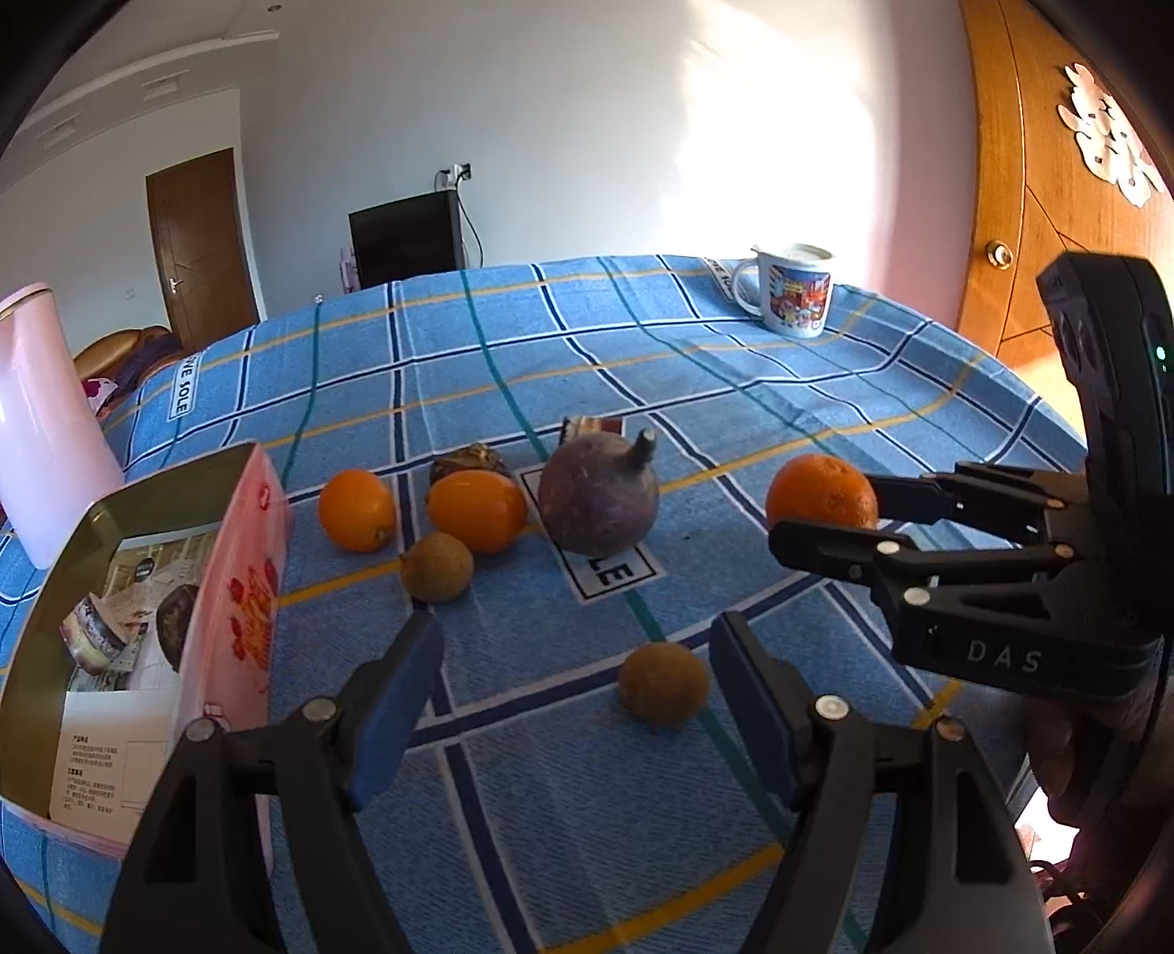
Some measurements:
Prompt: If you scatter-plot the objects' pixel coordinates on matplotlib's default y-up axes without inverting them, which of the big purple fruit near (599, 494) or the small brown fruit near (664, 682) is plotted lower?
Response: the big purple fruit

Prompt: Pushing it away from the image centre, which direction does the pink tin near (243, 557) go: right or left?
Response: left

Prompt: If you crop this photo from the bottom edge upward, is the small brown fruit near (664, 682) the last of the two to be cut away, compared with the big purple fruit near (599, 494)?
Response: no

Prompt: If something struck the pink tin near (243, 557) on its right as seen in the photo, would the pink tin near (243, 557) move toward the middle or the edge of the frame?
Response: the edge

